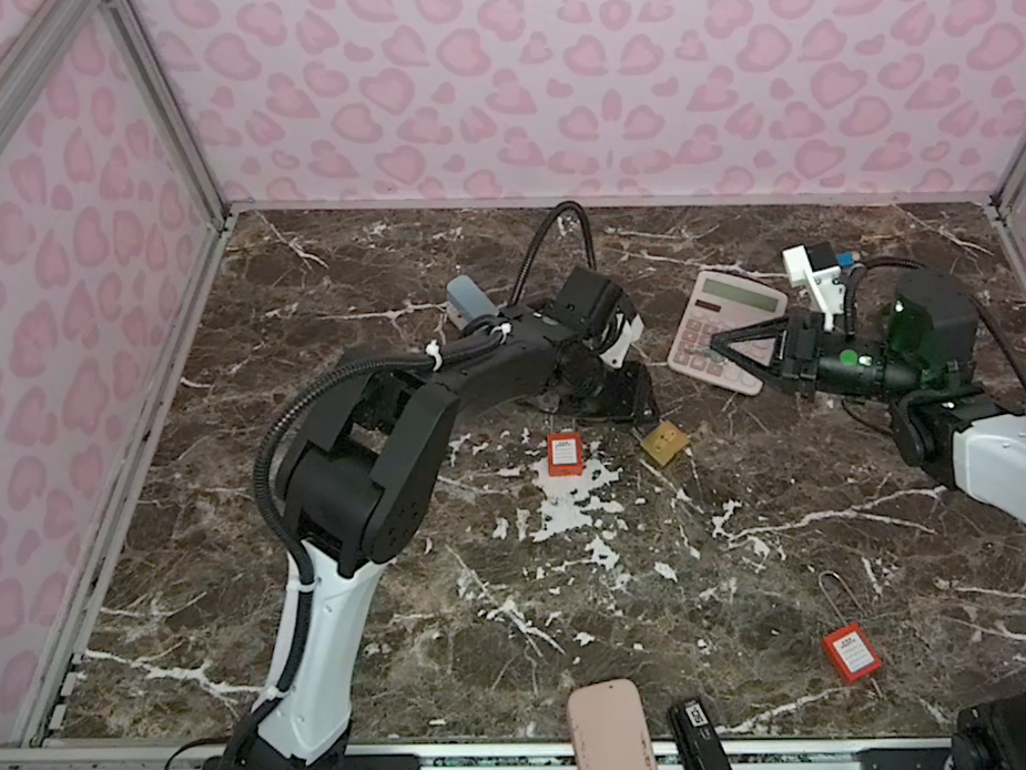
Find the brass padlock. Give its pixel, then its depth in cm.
(664, 442), 96.8 cm
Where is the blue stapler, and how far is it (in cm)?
(468, 302), 104.4 cm
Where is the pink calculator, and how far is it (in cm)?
(720, 303), 108.0 cm
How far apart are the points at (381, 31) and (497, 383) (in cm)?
57.0
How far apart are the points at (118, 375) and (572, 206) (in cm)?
61.7
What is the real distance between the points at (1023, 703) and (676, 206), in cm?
75.6
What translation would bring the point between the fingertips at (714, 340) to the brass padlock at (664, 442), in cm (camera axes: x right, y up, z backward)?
-2.9, -13.2, -16.5
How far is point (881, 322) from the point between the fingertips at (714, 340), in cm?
15.2
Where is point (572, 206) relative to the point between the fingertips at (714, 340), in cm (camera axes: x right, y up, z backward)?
-13.7, 13.6, -8.7
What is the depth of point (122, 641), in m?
0.846
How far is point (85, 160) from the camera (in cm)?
96.8
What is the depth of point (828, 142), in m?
1.197
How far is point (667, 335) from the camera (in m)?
1.075
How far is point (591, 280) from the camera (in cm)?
83.5
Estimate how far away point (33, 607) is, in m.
0.866
